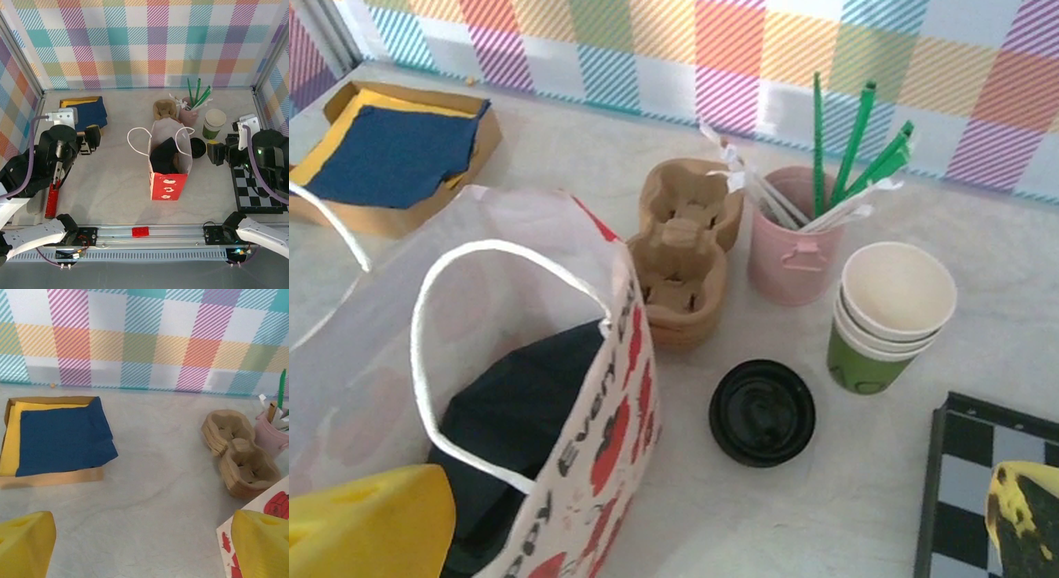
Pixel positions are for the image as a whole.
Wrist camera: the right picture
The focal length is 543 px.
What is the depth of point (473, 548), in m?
0.314
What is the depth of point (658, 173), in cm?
58.7
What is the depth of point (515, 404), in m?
0.383
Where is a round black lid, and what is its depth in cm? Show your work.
Pixel: (762, 413)
Edge pixels: (724, 452), (800, 376)
Apparent size = sqrt((800 - 724)^2 + (452 - 376)^2) = 107 px
Actual size: about 9.4 cm
Distance from the camera = focal length * actual size / apparent size = 543 * 9.4 / 107 = 47.7 cm
